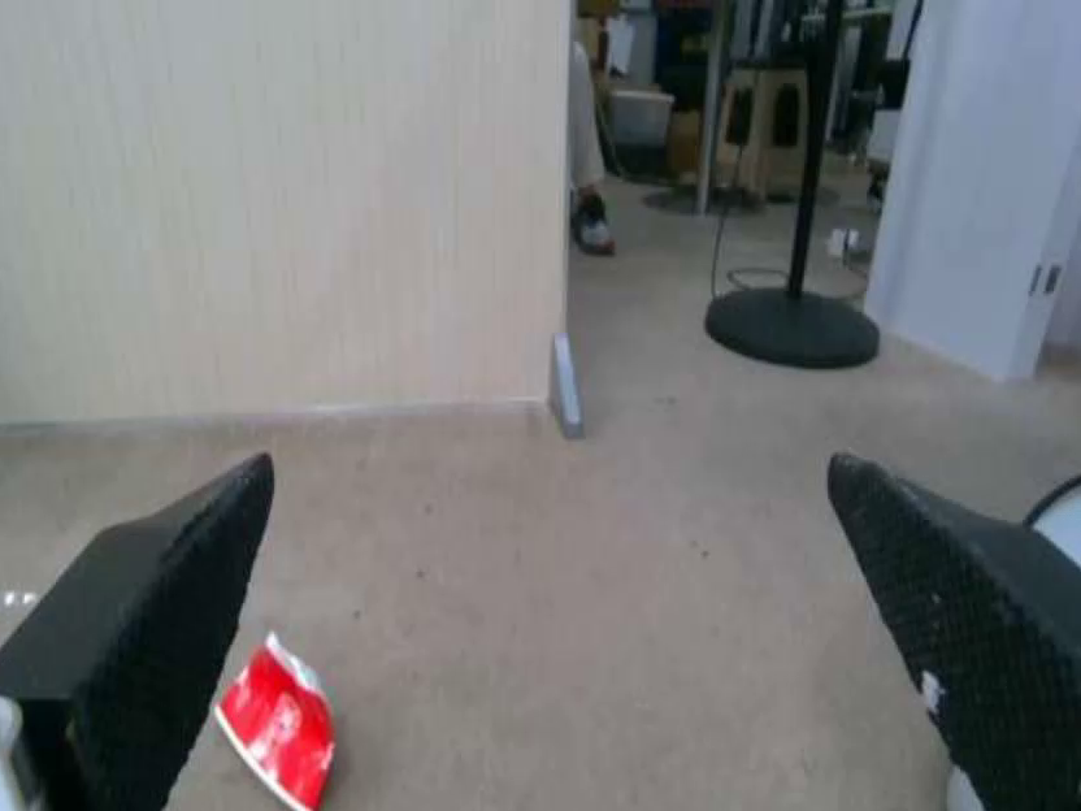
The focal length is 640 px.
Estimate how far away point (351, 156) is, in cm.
107.3
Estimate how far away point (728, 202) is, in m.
2.866
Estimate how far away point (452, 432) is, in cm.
116.8
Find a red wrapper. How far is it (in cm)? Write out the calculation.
Pixel: (273, 712)
Edge pixels: (238, 677), (329, 768)
Apparent size = √((329 − 238)² + (768 − 677)²) = 129 px
Real size ≈ 12.9 cm
Depth = focal length × real size ÷ apparent size = 640 × 12.9 ÷ 129 = 64.0 cm
